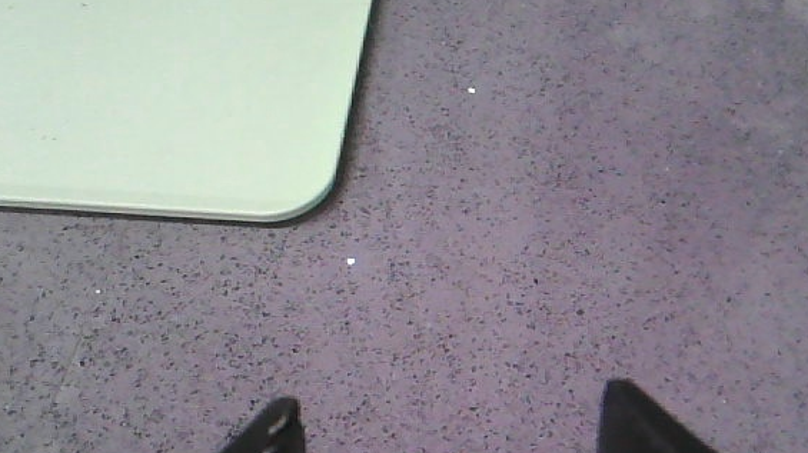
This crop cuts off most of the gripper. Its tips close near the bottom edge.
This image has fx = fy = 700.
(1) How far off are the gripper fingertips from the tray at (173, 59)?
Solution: Roughly 15.7 inches
